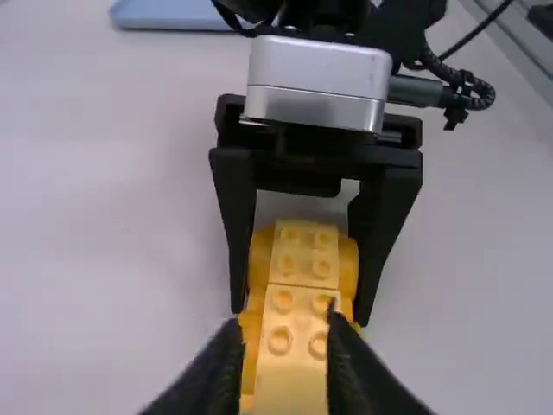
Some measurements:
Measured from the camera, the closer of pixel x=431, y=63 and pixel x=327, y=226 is pixel x=431, y=63.
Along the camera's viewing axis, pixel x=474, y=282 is 19.9 centimetres out.
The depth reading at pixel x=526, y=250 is 21.6 centimetres.
